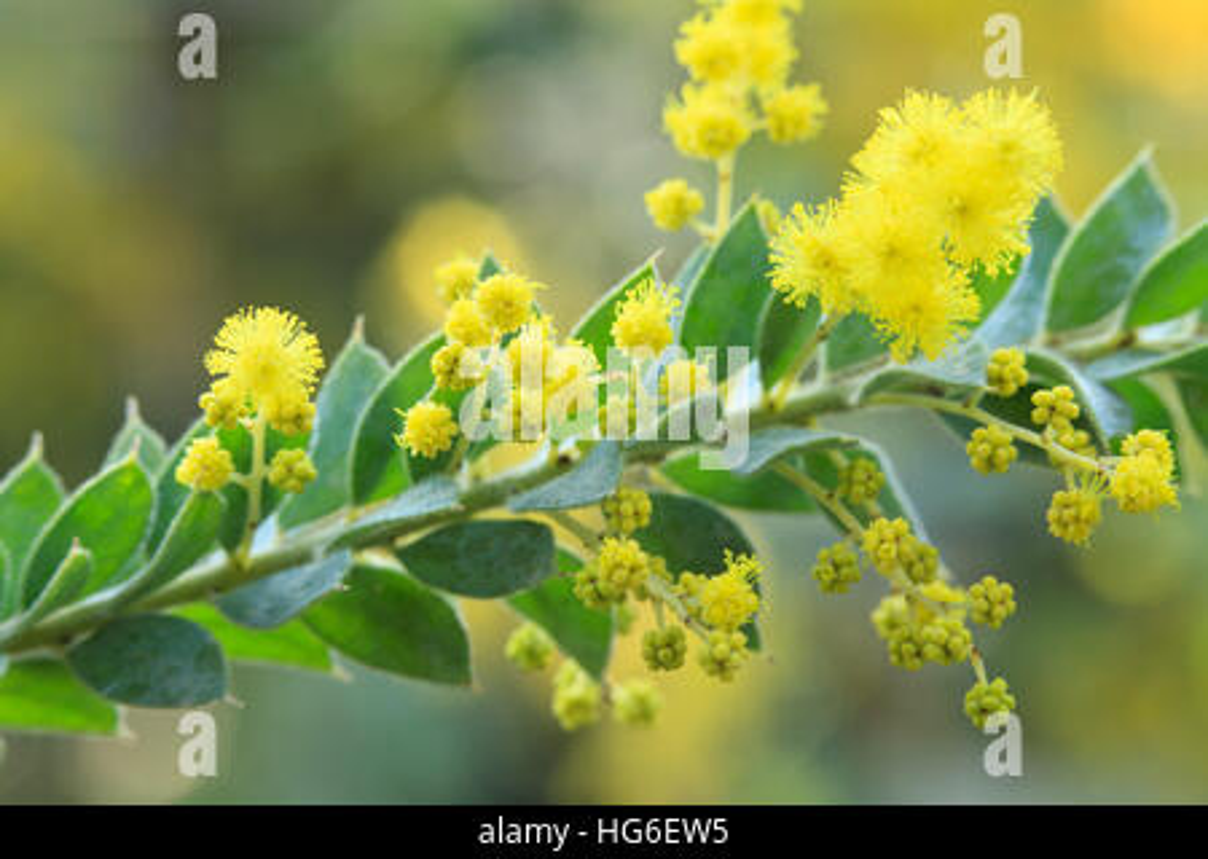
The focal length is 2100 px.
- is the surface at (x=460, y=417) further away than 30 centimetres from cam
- Nope
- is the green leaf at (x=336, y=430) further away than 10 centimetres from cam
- Yep
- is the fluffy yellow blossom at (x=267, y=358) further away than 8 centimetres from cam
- Yep
